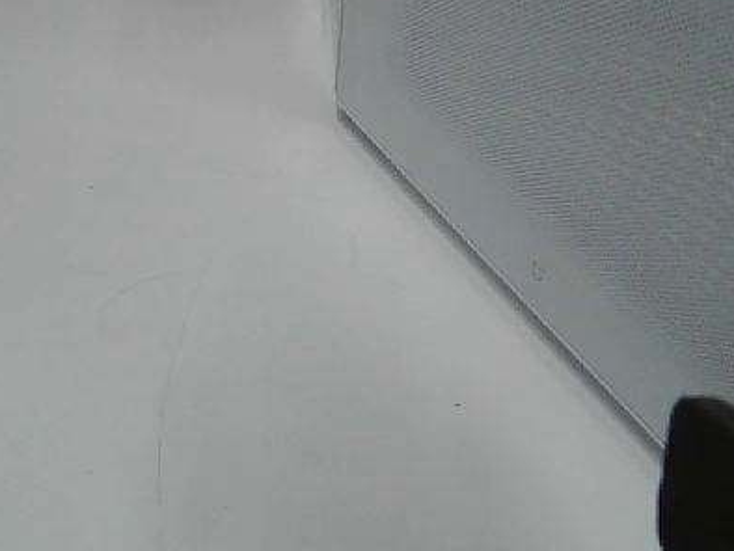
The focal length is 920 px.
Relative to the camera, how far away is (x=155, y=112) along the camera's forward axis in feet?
1.761

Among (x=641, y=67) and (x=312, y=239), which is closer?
(x=641, y=67)

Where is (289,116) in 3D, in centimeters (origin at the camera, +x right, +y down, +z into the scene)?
(-4.6, -9.4, 54.3)

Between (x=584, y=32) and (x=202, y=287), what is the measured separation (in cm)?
21.3

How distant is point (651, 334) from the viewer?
1.258ft

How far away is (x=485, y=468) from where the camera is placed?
39.8 centimetres

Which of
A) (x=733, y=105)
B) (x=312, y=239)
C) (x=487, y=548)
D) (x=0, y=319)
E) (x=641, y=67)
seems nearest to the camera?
(x=733, y=105)

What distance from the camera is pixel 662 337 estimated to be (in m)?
0.378

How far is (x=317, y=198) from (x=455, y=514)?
194 mm

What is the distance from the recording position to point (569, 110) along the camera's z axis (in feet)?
1.238

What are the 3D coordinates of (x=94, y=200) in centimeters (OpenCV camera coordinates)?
(-14.6, -4.0, 48.5)

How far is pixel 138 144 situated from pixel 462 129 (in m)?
0.190

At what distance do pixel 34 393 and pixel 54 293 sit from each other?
2.31 inches

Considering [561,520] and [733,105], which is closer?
[733,105]

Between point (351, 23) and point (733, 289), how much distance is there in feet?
0.832

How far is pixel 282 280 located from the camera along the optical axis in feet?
1.507

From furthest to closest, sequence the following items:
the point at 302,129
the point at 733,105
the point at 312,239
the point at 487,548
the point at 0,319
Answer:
the point at 302,129 → the point at 312,239 → the point at 0,319 → the point at 487,548 → the point at 733,105

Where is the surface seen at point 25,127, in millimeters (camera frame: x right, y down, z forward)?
(-196, -85, 520)

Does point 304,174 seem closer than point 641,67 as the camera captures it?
No

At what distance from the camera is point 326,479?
15.26 inches

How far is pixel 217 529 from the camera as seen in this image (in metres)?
0.369

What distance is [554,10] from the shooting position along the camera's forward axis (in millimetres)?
364

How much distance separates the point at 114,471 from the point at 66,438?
28mm
